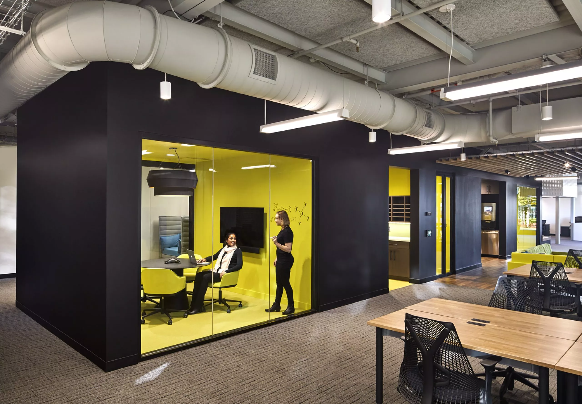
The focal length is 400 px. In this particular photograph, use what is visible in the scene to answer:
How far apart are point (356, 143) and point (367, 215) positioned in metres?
1.43

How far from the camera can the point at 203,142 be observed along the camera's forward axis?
525cm

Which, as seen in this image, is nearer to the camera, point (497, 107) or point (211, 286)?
point (211, 286)

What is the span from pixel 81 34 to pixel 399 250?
844 cm

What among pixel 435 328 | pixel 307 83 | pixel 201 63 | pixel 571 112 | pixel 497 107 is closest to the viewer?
pixel 435 328

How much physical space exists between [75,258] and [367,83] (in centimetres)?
463

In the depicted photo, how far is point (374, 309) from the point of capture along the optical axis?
7.03 metres

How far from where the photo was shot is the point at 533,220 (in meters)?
16.4

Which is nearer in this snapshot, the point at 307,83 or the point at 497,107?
the point at 307,83

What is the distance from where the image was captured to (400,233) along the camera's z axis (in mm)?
10961

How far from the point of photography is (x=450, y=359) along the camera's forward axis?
2.77 meters

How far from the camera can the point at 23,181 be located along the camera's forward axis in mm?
6785

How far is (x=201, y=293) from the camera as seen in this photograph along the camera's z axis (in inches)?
211

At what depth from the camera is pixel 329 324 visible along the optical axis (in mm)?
6125

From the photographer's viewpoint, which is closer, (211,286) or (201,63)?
(201,63)

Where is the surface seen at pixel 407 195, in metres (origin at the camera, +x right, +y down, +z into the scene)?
(3.07, -0.18, 10.52)

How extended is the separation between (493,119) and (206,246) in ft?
18.1

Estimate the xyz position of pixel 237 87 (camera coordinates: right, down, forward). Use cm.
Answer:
(-56, -120, 419)

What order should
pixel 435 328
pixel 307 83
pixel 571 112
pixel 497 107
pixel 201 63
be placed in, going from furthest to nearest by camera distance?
1. pixel 497 107
2. pixel 571 112
3. pixel 307 83
4. pixel 201 63
5. pixel 435 328

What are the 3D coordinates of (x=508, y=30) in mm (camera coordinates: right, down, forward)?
(2568, -2021, 4727)

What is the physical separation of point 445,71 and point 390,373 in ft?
13.5

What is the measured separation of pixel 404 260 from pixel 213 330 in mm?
5887

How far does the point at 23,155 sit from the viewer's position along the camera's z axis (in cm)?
671
